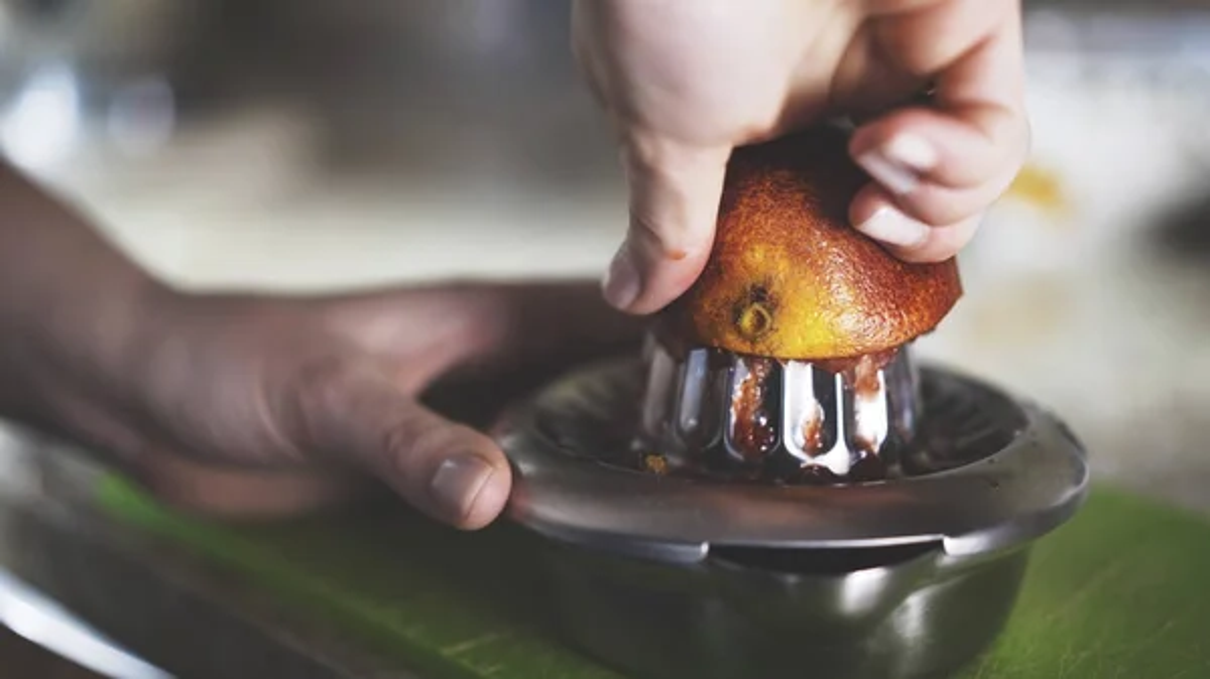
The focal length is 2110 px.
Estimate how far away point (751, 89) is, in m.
0.464
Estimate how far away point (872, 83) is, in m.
0.496
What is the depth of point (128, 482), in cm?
65.3
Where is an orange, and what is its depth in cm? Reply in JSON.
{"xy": [805, 264], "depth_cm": 49.5}
